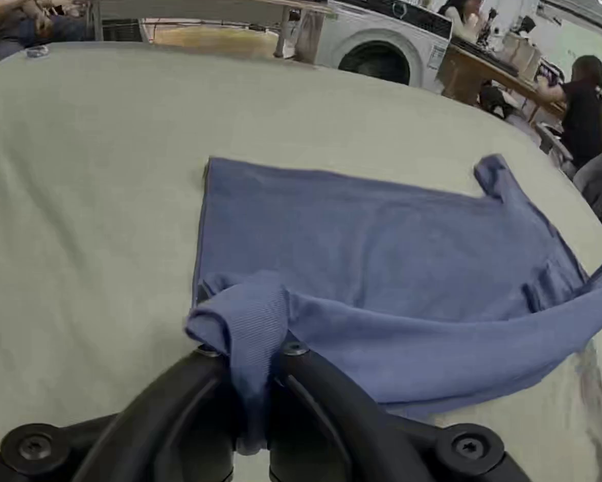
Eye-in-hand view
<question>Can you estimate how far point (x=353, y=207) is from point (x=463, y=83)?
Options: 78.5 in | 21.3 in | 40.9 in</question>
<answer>78.5 in</answer>
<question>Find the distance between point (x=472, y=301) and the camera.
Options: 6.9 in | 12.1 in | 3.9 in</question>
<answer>12.1 in</answer>
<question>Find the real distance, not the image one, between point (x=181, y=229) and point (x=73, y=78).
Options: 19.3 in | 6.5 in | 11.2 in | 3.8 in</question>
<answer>19.3 in</answer>
